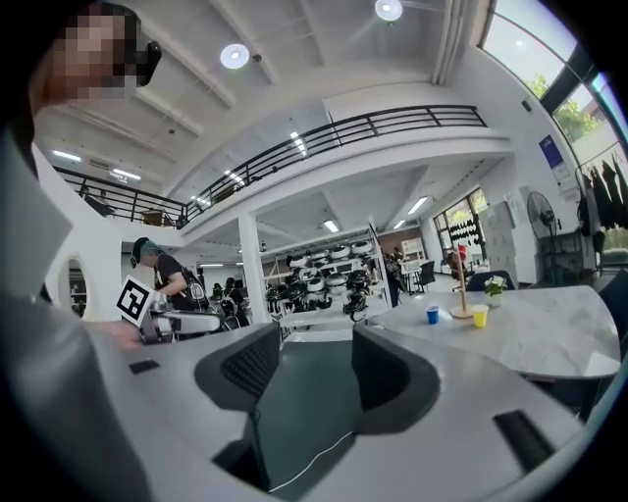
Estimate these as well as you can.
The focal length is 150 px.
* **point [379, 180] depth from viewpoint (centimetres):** 280
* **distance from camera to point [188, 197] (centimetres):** 632
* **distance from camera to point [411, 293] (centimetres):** 411
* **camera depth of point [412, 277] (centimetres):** 430
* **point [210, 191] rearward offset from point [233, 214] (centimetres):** 57
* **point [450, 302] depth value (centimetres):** 72
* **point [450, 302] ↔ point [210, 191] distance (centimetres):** 478
